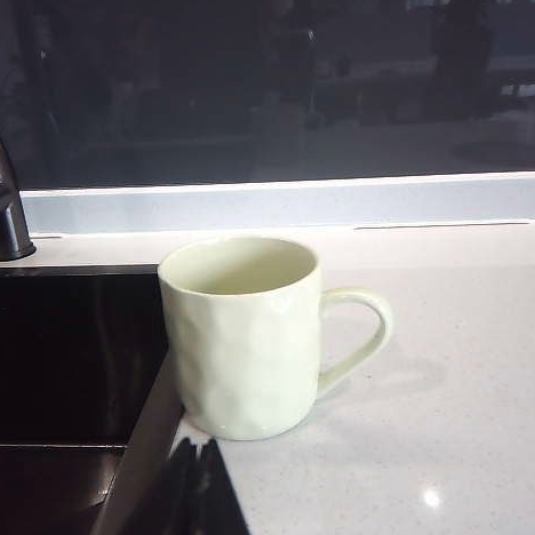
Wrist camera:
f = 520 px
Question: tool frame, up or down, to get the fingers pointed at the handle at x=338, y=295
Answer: down

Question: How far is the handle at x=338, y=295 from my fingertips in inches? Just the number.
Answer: 7.3

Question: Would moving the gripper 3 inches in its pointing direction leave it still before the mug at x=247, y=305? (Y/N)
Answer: Y

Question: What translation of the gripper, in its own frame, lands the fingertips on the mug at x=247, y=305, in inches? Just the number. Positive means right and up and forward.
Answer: 0.2, -2.5, 5.2

